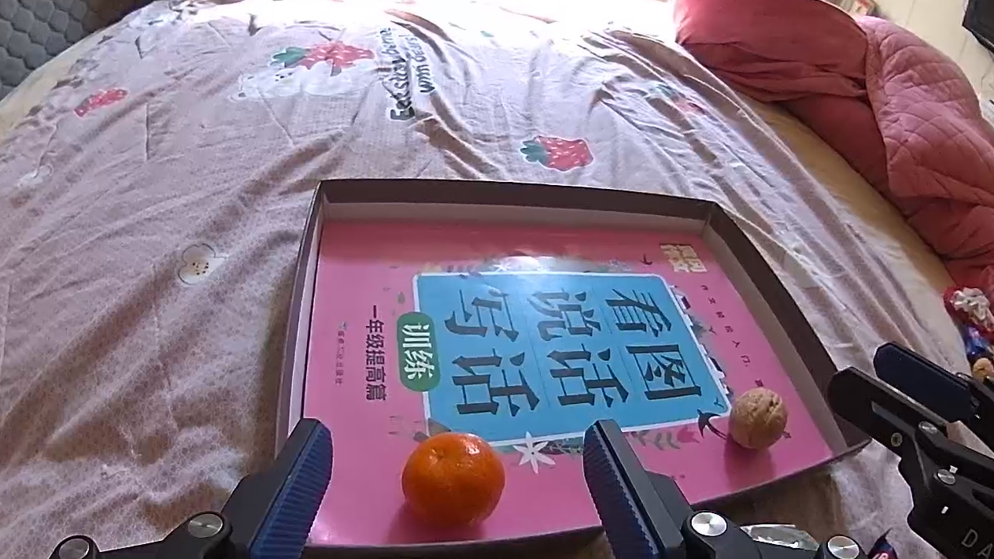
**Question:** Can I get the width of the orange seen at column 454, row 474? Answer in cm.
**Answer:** 3.9

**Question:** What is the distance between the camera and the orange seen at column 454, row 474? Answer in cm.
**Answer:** 17.1

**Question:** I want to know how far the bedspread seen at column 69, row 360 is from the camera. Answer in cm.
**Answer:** 19.6

